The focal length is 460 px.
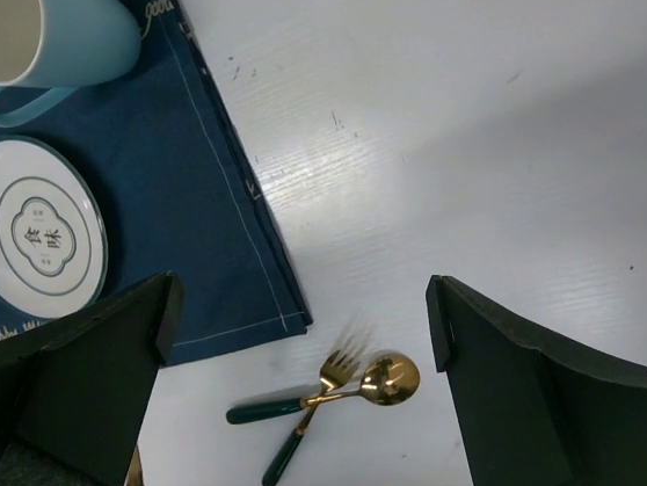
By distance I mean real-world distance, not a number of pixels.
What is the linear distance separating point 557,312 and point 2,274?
50.9 centimetres

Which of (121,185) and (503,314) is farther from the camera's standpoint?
(121,185)

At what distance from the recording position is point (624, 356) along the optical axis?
1.028ft

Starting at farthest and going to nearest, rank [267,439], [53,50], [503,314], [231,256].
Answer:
[267,439]
[231,256]
[53,50]
[503,314]

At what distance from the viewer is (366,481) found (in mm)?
405

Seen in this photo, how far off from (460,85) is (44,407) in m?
0.289

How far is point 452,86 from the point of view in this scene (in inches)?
11.72

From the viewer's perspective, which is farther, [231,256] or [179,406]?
[179,406]

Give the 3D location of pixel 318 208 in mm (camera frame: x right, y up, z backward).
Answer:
(-4, 27, -348)

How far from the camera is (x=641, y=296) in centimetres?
30.0

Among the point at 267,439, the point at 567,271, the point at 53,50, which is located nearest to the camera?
the point at 53,50

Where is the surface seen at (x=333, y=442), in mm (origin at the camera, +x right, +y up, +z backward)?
(9, -174, -403)

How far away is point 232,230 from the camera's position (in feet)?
1.224

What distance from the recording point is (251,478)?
0.443 m

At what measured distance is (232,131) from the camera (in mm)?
352

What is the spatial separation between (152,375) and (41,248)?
37.8 centimetres

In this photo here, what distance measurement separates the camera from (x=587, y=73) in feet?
0.898

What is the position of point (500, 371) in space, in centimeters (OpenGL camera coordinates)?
(3.7, -2.7, -9.7)

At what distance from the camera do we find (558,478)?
0.245ft

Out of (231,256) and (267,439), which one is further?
(267,439)

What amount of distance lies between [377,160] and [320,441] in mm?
251

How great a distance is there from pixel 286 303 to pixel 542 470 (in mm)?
304

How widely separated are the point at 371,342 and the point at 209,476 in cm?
23.5
